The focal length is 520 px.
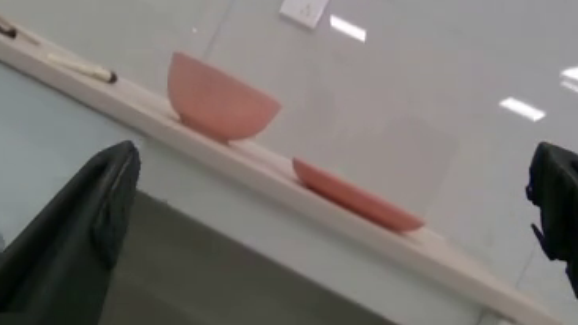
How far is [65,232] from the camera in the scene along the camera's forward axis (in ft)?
0.294

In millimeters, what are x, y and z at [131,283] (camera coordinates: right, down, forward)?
(-291, 223, 950)

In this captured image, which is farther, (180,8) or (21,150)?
(180,8)

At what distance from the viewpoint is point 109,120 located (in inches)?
20.07

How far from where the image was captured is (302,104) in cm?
109.1

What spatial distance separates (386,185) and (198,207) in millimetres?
633

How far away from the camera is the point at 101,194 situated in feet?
0.325

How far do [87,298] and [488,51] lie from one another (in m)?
1.077

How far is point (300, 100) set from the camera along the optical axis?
1.092 meters

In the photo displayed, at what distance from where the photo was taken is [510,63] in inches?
40.73

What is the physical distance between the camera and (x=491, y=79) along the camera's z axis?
1.039m

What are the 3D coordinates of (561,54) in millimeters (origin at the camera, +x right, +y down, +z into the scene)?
(548, -218, 1022)

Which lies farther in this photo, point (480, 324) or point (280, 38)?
point (280, 38)

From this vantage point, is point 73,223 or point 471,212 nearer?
point 73,223

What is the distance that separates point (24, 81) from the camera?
527 millimetres

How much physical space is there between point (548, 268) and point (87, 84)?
3.024ft

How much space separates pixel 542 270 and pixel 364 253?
0.708 meters

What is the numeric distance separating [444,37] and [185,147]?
0.743 m

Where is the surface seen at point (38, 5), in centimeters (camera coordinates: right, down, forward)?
(-57.0, -35.7, 118.3)

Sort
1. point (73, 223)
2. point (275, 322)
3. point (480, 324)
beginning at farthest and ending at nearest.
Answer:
point (275, 322), point (480, 324), point (73, 223)

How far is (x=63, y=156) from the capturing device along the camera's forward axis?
52.1cm

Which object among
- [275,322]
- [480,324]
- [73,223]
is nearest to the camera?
[73,223]

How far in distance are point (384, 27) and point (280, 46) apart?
222 mm
